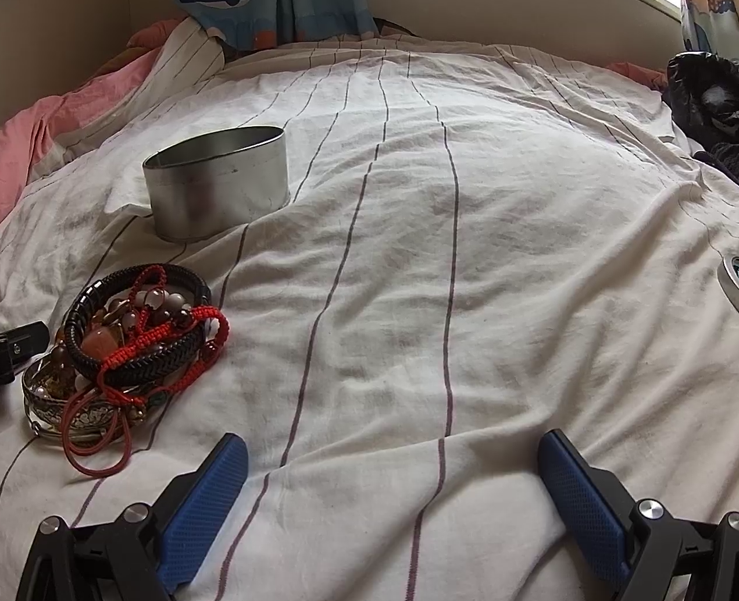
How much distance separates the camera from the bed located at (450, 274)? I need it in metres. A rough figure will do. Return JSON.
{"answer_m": 0.16}
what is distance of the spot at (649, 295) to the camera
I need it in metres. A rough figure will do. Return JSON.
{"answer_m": 0.14}
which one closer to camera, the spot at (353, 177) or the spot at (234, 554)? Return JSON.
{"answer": "spot at (234, 554)"}
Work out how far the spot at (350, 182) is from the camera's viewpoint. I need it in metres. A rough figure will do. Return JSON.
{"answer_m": 0.21}
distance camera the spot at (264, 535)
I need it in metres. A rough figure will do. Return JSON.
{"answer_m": 0.08}
